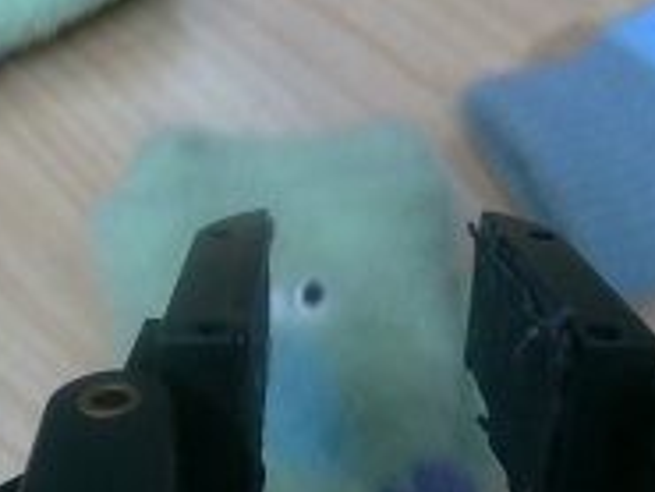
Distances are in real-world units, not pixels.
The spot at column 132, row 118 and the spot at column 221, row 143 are 23 millimetres apart.
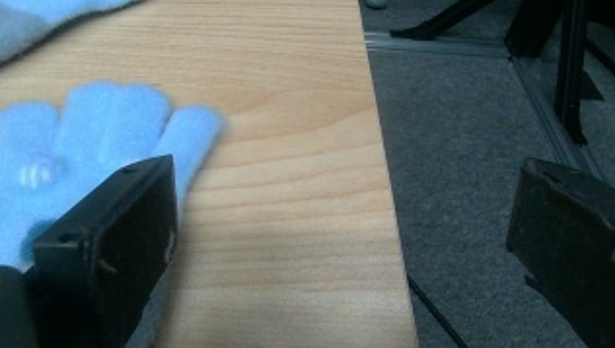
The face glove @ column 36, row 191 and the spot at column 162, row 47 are 89 millimetres apart.
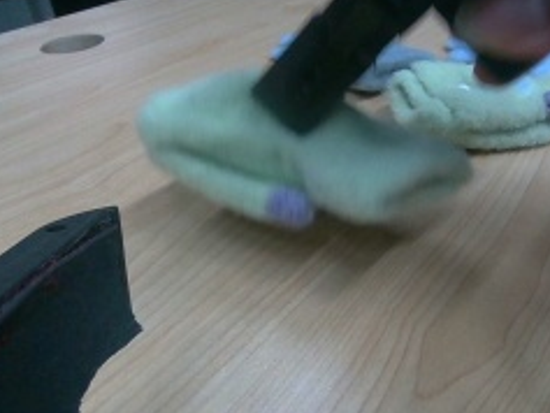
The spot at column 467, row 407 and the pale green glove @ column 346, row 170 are 78 millimetres apart.
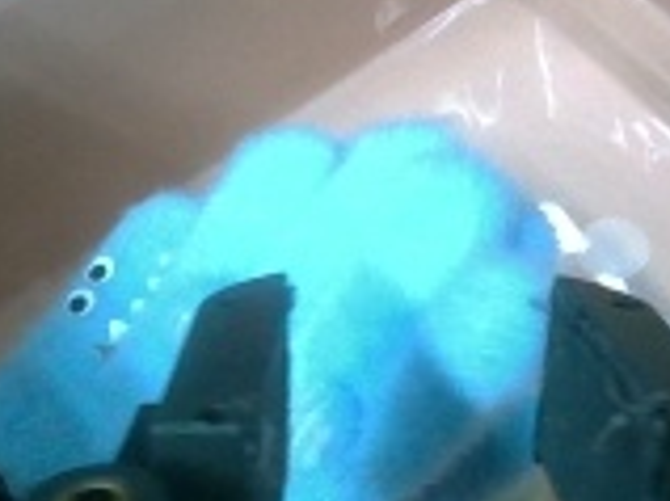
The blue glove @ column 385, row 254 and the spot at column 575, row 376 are 50 millimetres apart.
